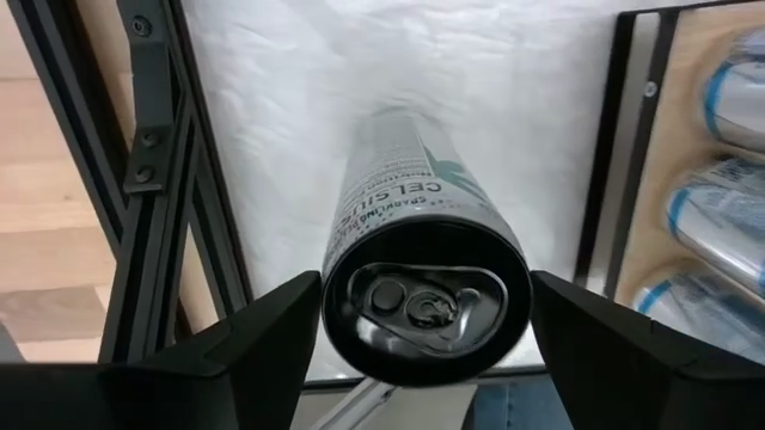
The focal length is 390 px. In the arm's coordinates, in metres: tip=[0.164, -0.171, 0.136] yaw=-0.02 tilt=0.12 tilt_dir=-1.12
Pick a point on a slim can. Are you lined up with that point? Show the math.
Slim can: pixel (426, 299)
Spot straight below the gripper: (421, 286)
Error right in the image ~ 0.000 m
Error up in the image ~ 0.003 m
Image right, in the arm's axes = (cos(yaw), sin(yaw)) = (cos(-0.02), sin(-0.02)) = (1.000, -0.020)
Image up, in the arm's axes = (-sin(yaw), cos(yaw)) = (0.020, 1.000)
Move = error right * image right + error up * image up = 0.000 * (1.000, -0.020) + 0.003 * (0.020, 1.000) = (0.000, 0.003) m
Target = tip + move = (0.164, -0.171) + (0.000, 0.003) = (0.164, -0.168) m
Distance to move = sqrt(0.000**2 + 0.003**2) = 0.003 m
Lined up (within 0.02 m)? 0.003 < 0.02, so yes
